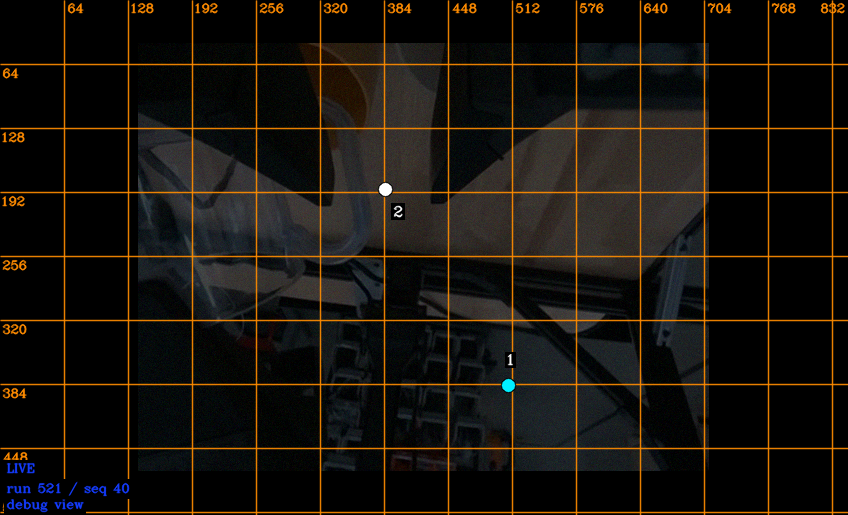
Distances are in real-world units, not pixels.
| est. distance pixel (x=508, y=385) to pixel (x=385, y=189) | 2.872m. |
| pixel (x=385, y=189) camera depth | 0.496m. |
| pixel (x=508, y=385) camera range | 3.050m. |
